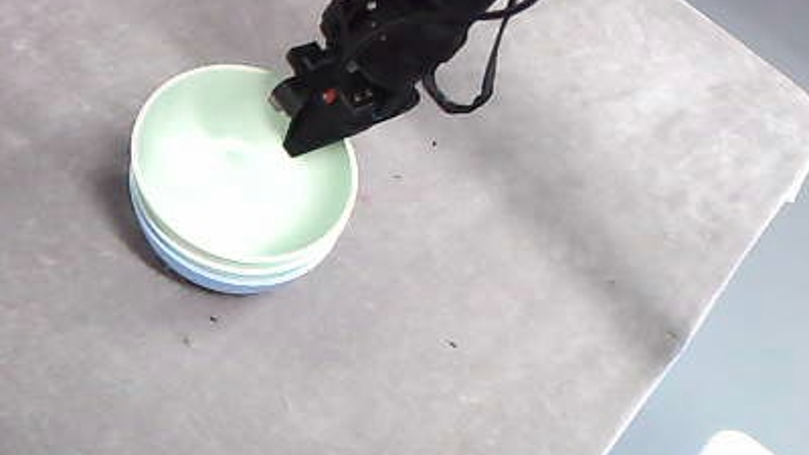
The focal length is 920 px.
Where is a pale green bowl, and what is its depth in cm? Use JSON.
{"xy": [217, 176], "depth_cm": 60.1}
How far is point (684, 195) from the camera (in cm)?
79.0
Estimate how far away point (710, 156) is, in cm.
82.5
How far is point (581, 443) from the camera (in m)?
0.630
